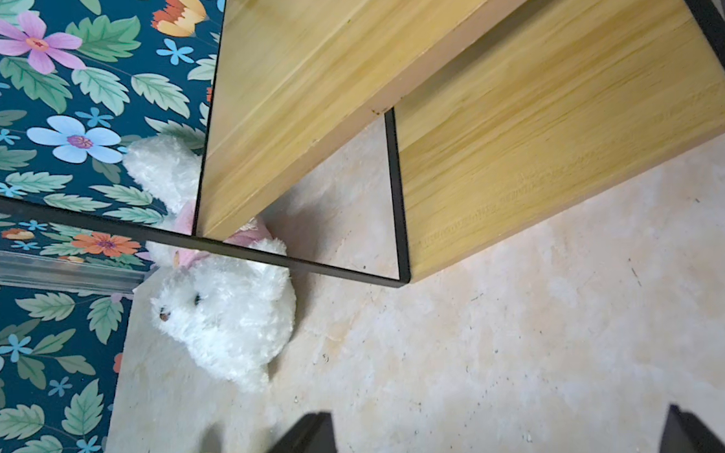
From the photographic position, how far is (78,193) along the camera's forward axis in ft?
2.478

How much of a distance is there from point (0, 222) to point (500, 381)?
79.6cm

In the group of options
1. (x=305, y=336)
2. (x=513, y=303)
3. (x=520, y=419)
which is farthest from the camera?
(x=305, y=336)

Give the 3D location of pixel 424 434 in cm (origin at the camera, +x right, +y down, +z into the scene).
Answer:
(5.1, 14.6, 34.1)

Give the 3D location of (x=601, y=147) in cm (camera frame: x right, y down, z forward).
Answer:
(15.9, -4.9, 26.0)

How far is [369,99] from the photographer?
18.3 cm

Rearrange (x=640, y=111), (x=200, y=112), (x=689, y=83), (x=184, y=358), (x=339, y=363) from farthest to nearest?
(x=184, y=358), (x=200, y=112), (x=339, y=363), (x=640, y=111), (x=689, y=83)

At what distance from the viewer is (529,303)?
0.291 m

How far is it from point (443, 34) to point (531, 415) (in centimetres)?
23.2

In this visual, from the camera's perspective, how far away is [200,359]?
1.561 feet

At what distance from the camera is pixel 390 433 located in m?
0.370

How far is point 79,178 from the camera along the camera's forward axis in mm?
724

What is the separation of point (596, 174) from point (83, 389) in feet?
3.021

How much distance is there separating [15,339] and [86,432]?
0.577ft

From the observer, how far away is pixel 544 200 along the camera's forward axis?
287 millimetres

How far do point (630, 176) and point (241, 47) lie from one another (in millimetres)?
270

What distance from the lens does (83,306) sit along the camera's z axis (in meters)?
0.951

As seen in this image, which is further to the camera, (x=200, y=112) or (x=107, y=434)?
(x=107, y=434)

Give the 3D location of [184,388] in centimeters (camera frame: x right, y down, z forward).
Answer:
(-21.9, 19.6, 68.1)

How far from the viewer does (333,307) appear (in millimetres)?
469

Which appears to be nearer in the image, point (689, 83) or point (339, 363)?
point (689, 83)

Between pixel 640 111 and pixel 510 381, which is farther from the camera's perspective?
pixel 510 381
